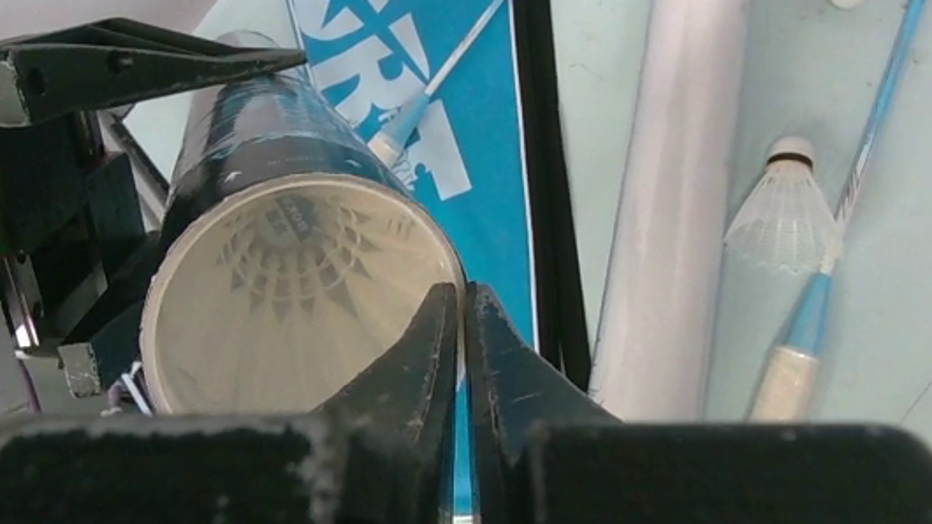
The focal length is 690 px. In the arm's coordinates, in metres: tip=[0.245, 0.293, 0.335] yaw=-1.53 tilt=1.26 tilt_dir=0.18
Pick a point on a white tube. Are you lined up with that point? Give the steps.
White tube: at (679, 111)
Going straight down, the gripper lands at: (664, 398)
Offset right in the image ≈ 0.027 m
Offset up in the image ≈ 0.166 m
Image right, in the arm's axes = (cos(yaw), sin(yaw)) = (cos(-1.53), sin(-1.53)) = (0.041, -0.999)
Image up, in the arm's axes = (-sin(yaw), cos(yaw)) = (0.999, 0.041)
Move = offset right × image right + offset up × image up = 0.027 × (0.041, -0.999) + 0.166 × (0.999, 0.041) = (0.167, -0.020) m
Goal = tip + move = (0.245, 0.293) + (0.167, -0.020) = (0.412, 0.273) m
Length of the move = √(0.167² + (-0.020)²) = 0.168 m
Lined up (within 0.02 m)? 0.168 ≥ 0.02, so no
